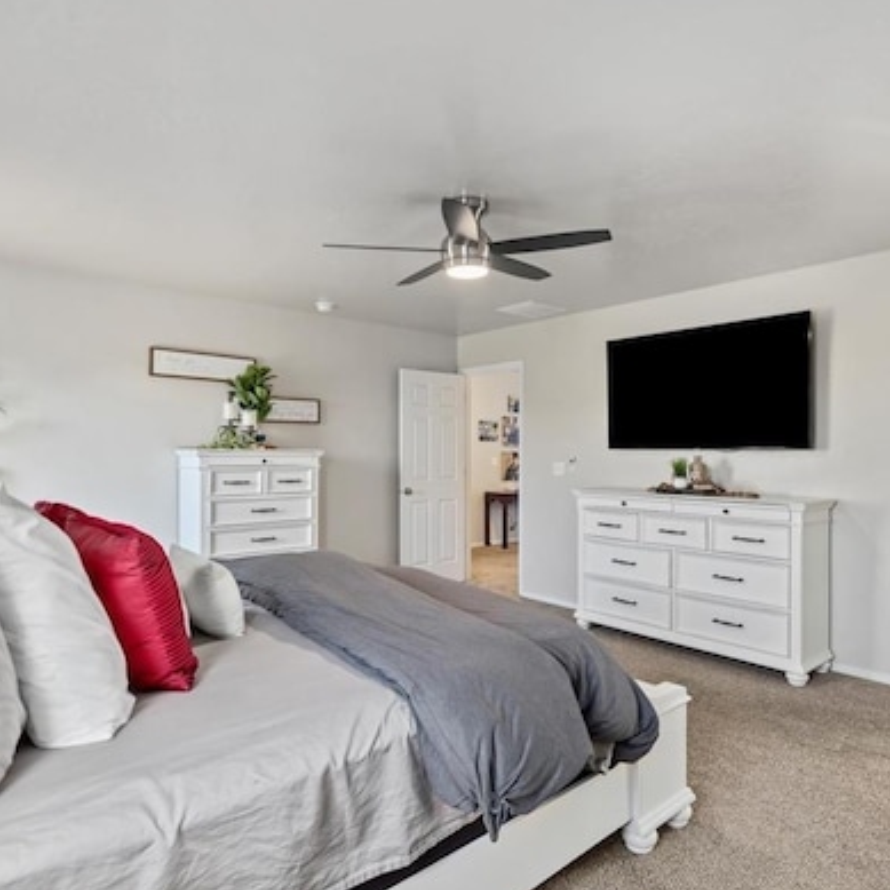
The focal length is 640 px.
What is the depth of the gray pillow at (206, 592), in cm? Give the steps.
Edge pixels: (172, 545), (243, 634)
Actual size ≈ 34.7 cm
Size in pixels = √((243 - 172)² + (634 - 545)²) = 114 px
Distance from the camera = focal length × actual size / size in pixels = 640 × 34.7 / 114 = 194.8 cm
